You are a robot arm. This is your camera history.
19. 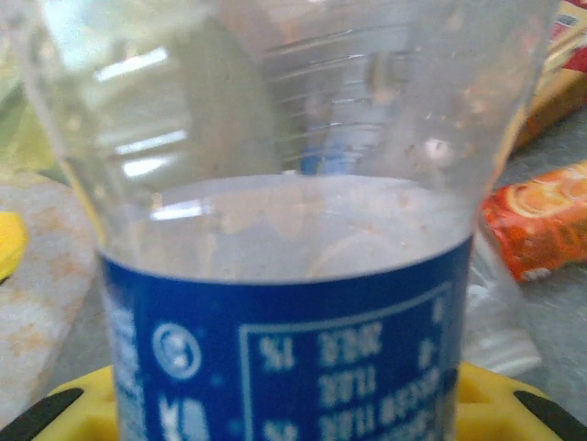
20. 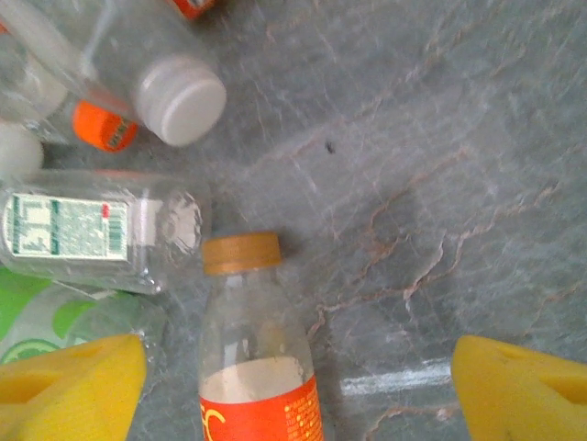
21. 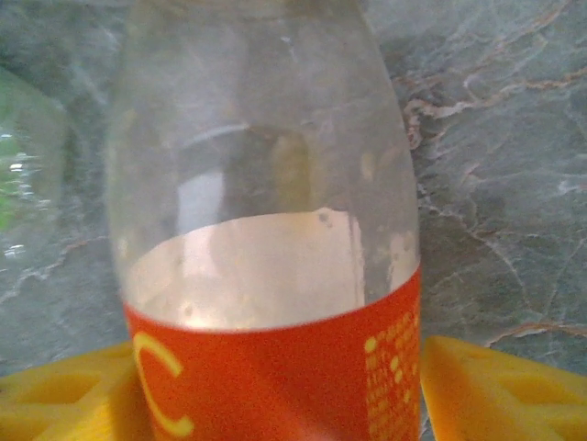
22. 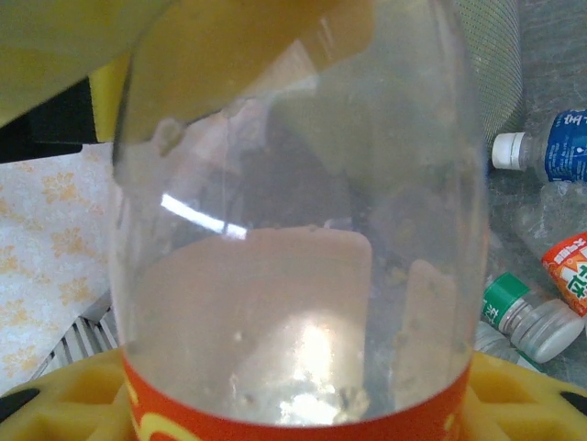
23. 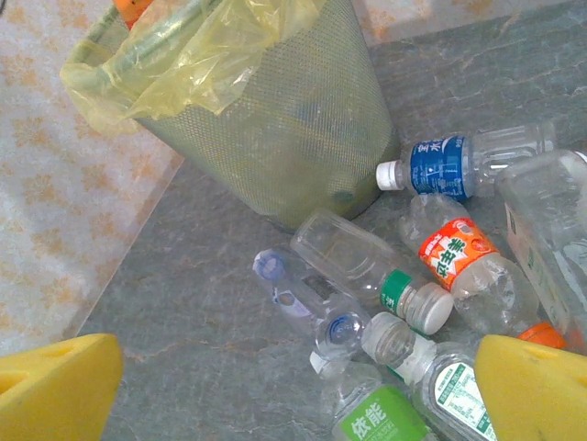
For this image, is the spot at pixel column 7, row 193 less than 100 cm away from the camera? yes
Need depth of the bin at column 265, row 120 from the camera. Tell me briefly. About 29.0 cm from the camera.
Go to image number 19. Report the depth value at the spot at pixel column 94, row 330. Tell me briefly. Estimated at 58.7 cm.
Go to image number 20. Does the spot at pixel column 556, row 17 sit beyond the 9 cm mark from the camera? yes
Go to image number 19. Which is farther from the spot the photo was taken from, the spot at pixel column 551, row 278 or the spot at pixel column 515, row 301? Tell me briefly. The spot at pixel column 551, row 278 is more distant.
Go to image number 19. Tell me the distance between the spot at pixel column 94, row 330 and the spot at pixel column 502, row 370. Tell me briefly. About 60.3 cm apart.
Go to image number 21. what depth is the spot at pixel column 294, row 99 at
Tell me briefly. 7.4 cm, roughly.
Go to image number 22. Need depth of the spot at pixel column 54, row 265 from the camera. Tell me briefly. Depth: 60.4 cm.
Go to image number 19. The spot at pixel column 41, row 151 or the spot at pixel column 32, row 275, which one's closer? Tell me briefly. The spot at pixel column 41, row 151, by the look of it.
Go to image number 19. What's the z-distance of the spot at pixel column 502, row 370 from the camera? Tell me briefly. The spot at pixel column 502, row 370 sits about 19.6 cm away.
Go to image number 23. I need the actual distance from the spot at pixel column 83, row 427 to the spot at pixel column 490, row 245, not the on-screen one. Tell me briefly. It's about 28.0 cm.
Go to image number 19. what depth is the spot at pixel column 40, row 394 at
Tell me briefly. It's roughly 62.9 cm from the lens.
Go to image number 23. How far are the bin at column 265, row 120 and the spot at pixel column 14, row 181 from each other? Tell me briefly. ~52.3 cm
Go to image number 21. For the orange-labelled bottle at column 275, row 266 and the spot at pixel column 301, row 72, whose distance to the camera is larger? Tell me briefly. The spot at pixel column 301, row 72 is the farther one.
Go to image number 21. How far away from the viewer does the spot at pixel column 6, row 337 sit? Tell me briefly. The camera is 14.6 cm from the spot at pixel column 6, row 337.
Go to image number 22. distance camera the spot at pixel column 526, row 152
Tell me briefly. Looks like 28.4 cm.
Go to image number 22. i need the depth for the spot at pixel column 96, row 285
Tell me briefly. Roughly 65.9 cm from the viewpoint.
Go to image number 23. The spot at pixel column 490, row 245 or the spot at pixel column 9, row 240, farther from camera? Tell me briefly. It would be the spot at pixel column 9, row 240.
